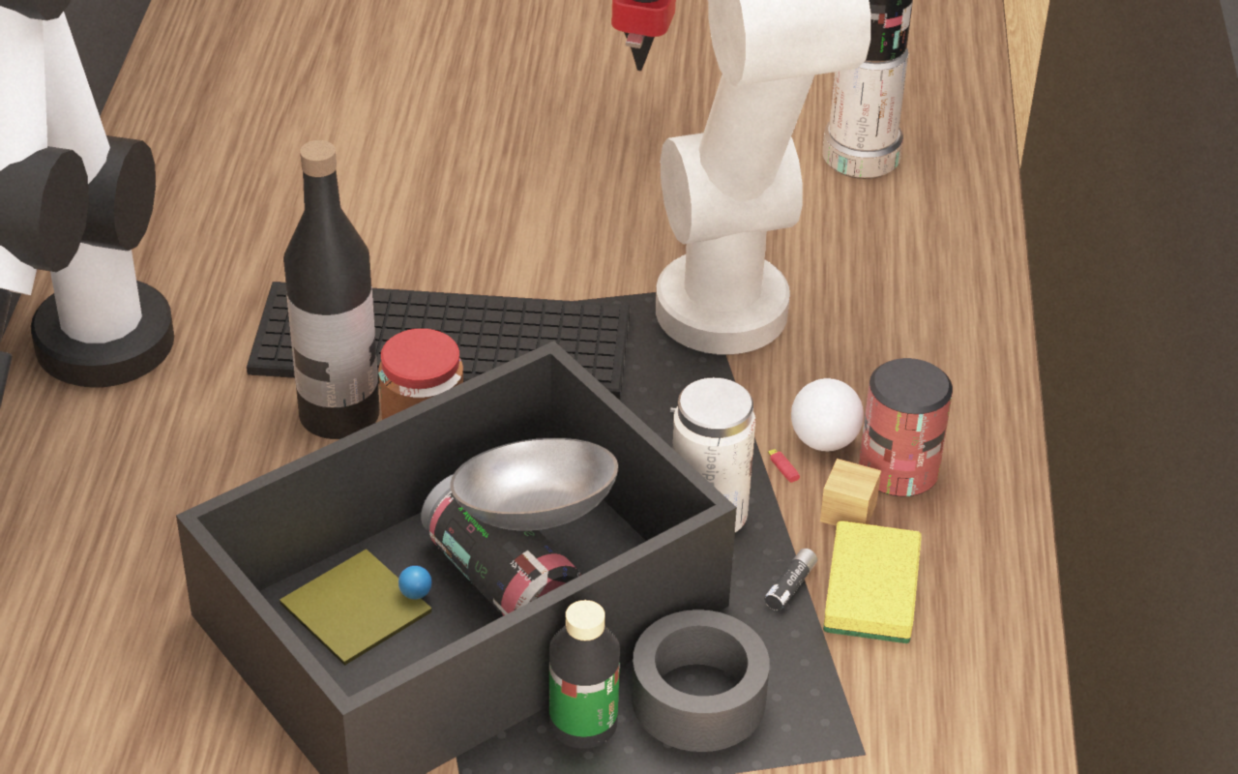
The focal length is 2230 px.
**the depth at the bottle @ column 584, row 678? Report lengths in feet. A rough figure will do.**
Roughly 6 ft.

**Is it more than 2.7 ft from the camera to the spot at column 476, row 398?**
Yes.

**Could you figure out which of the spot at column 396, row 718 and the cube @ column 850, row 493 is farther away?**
The cube @ column 850, row 493.

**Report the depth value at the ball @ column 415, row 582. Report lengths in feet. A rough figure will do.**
6 ft, roughly.

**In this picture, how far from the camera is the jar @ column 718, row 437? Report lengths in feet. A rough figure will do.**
Roughly 6 ft from the viewpoint.

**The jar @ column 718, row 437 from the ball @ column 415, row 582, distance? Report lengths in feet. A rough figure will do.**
Just about 1 ft.

